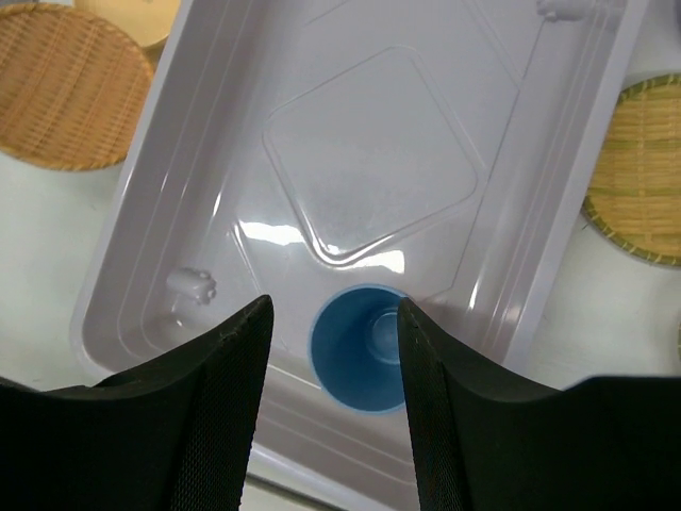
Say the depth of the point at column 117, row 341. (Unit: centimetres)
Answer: It's 42.4cm away.
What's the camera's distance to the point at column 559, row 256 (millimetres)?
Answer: About 310mm.
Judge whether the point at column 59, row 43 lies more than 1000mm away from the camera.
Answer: no
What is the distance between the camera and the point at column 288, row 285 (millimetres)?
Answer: Its depth is about 466mm.
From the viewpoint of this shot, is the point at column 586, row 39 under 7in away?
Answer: no
